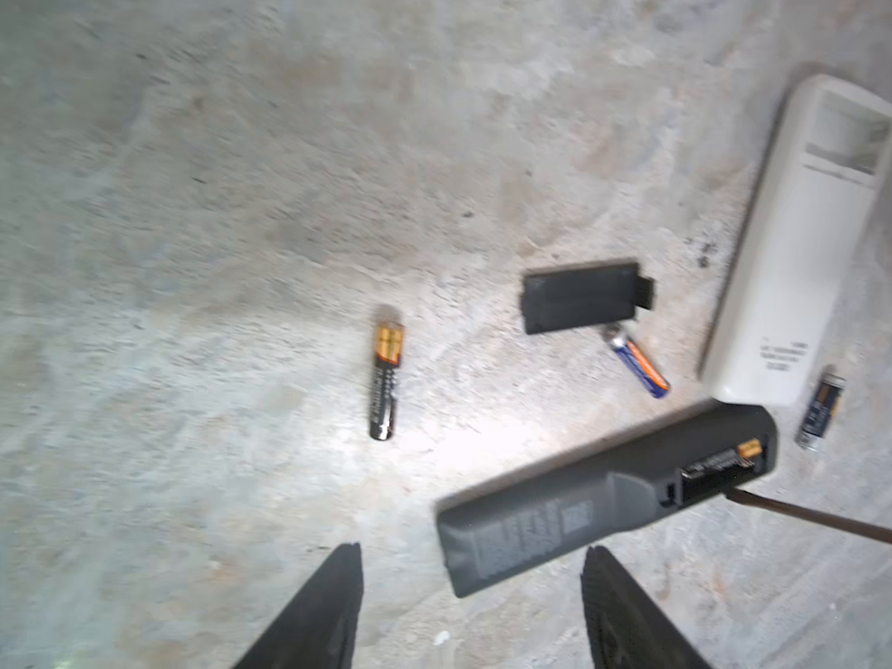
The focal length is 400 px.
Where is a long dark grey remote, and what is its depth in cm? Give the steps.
Location: (602, 499)
Endpoints: (444, 556), (775, 429)
Apparent span = √((775 − 444)² + (556 − 429)²) = 355 px
Actual span ≈ 17.5 cm
Distance from the camera = focal length × actual span ÷ apparent span = 400 × 17.5 ÷ 355 = 19.7 cm
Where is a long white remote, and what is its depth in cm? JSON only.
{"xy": [800, 245], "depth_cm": 17.4}
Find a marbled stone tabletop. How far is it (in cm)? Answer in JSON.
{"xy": [169, 170], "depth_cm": 12.4}
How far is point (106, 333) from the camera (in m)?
0.131
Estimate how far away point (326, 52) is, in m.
0.126
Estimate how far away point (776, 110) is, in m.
0.174
